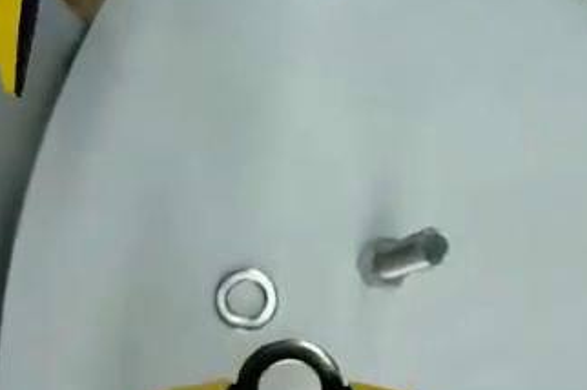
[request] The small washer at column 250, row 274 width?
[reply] Close to 3.4 cm.
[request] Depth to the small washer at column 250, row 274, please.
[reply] Somewhere near 22.0 cm.
